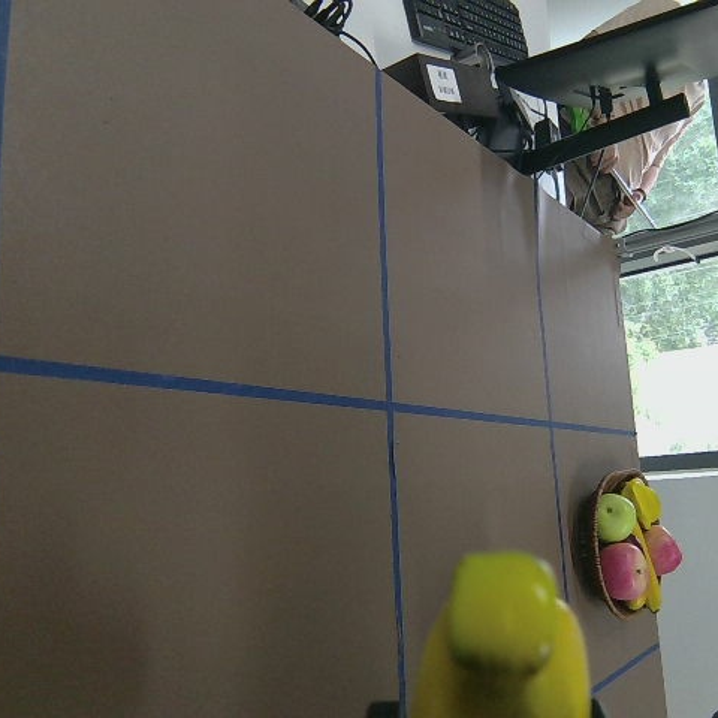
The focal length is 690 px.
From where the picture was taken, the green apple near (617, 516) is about 109.3 cm away.
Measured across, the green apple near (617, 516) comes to 6.2 cm.
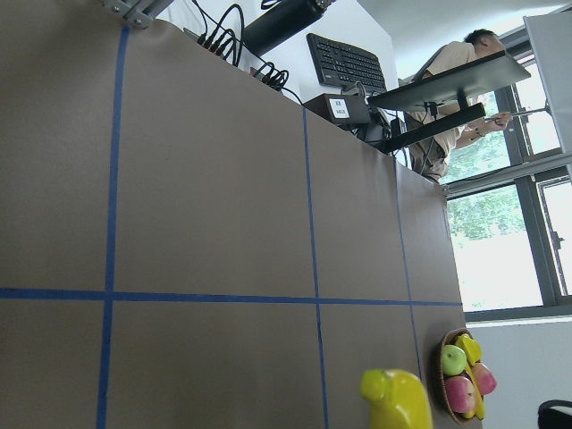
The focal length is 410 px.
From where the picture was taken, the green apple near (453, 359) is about 106.0 cm away.
